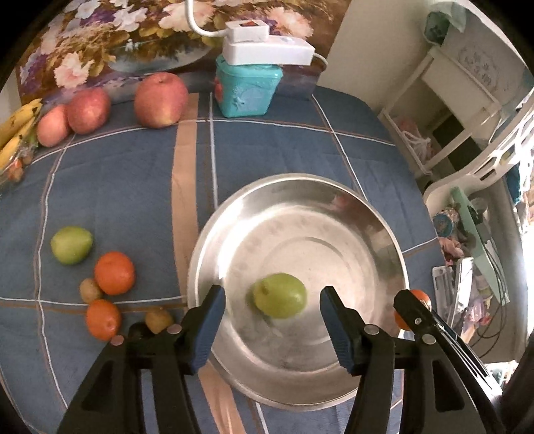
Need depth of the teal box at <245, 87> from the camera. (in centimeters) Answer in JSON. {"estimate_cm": 21.4}
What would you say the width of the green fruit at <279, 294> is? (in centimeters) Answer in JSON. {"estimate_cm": 4.7}
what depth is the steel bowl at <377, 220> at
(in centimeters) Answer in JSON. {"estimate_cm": 22.3}
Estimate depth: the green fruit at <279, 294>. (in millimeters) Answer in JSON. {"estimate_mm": 162}
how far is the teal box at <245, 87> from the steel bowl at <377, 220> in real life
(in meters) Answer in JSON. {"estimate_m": 0.237}
